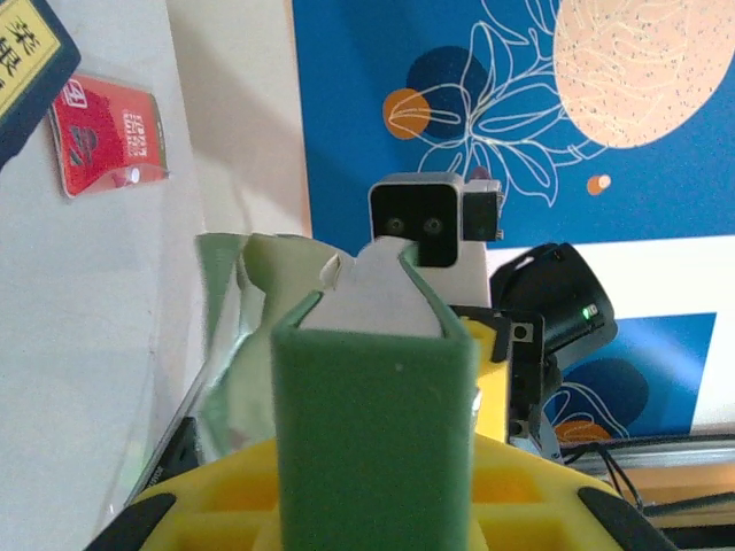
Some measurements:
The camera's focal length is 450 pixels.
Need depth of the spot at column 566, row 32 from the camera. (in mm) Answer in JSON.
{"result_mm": 550}

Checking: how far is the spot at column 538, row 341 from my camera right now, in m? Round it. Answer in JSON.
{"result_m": 0.21}

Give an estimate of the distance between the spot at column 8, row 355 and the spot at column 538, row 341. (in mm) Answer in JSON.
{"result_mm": 267}

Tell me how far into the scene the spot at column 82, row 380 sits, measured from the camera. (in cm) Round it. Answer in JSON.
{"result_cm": 30}

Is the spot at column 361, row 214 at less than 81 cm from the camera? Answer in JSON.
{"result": true}

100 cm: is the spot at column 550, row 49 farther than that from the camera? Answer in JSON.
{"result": false}

